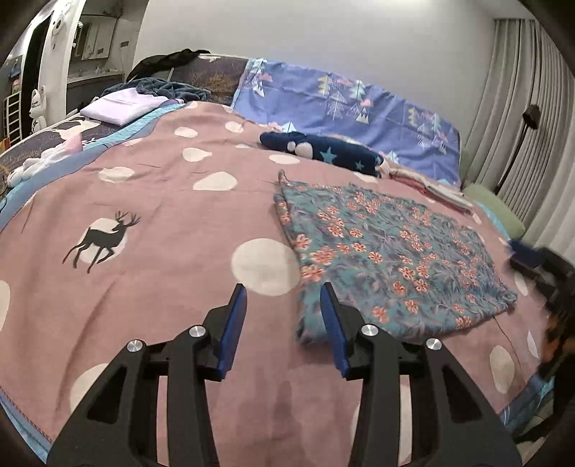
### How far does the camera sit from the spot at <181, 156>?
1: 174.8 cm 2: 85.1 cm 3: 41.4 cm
3

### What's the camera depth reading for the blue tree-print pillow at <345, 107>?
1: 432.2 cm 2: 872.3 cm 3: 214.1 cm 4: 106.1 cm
4

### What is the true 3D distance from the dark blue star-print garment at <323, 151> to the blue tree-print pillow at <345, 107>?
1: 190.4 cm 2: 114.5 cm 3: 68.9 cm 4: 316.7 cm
3

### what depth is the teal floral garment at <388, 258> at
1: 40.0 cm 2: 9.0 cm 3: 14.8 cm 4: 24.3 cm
4

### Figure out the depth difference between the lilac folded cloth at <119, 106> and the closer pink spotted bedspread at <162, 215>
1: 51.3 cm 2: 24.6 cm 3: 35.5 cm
2

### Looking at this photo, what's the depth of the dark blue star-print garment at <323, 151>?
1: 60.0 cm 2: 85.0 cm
1

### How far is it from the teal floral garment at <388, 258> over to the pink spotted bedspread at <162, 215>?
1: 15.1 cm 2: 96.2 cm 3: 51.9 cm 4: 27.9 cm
4

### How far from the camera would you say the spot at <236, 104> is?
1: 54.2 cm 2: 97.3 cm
2

